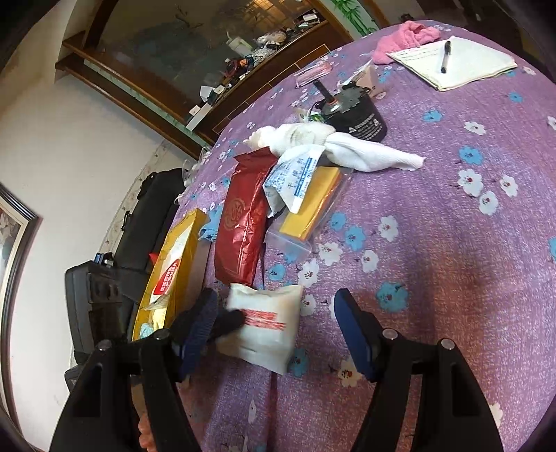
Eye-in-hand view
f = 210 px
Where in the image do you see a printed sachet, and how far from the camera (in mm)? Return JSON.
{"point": [295, 177], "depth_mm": 178}
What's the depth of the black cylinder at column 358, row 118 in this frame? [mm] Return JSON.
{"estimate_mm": 177}
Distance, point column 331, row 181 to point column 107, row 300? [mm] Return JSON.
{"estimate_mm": 233}
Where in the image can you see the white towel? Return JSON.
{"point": [365, 150]}
